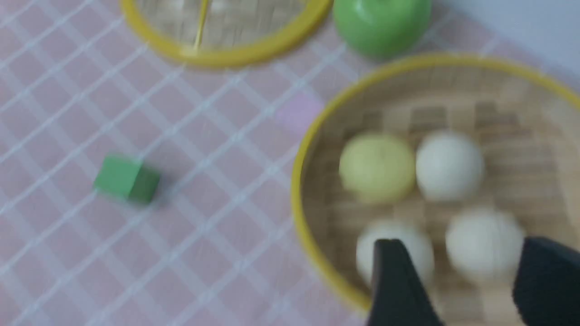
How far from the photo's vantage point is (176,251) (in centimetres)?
33.7

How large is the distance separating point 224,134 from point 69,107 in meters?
0.15

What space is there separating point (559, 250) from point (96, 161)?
35.9cm

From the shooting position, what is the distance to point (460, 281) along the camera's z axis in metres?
0.28

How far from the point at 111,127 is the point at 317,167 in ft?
0.64

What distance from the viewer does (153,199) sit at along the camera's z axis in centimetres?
35.1

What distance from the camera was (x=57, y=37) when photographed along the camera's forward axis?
41.1 cm

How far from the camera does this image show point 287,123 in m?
0.35

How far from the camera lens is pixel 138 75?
0.39 meters

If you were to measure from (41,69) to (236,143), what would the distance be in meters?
0.22

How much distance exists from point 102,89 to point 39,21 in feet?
0.38

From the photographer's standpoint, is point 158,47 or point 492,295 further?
point 158,47

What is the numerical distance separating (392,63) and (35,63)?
0.34 meters

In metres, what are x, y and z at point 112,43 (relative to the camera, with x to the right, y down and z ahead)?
(-0.173, -0.120, 0.400)

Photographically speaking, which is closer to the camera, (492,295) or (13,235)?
(492,295)

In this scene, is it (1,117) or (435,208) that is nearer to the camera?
(435,208)

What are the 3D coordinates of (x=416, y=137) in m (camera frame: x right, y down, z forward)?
(0.100, -0.023, 0.327)

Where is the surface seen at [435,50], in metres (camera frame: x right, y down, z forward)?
(0.126, -0.102, 0.360)

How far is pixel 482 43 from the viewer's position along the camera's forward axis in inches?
13.97

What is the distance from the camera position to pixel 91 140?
375 mm

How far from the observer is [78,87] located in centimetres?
39.2
